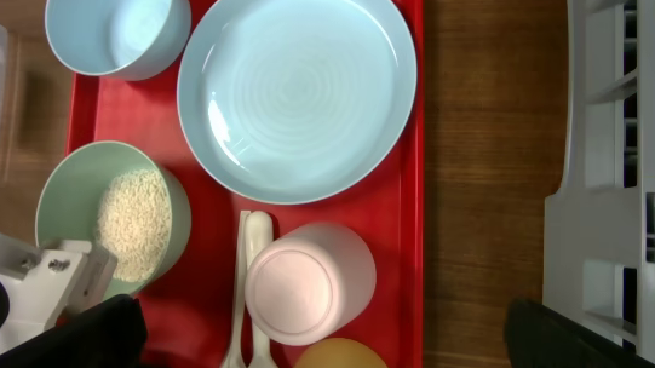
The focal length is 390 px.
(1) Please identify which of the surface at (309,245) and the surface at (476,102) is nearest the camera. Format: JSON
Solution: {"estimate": "surface at (309,245)"}
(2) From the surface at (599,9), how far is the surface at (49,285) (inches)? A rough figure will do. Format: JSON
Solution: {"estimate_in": 13}
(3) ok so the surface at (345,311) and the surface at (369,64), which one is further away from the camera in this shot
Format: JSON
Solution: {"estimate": "surface at (369,64)"}
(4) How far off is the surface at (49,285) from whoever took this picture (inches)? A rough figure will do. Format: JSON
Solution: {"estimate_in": 8}
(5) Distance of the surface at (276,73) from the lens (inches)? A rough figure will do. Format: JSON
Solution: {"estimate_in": 12}
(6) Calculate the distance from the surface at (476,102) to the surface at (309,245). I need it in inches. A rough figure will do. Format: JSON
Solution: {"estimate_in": 7}
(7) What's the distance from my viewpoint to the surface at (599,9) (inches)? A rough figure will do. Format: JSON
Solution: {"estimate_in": 8}
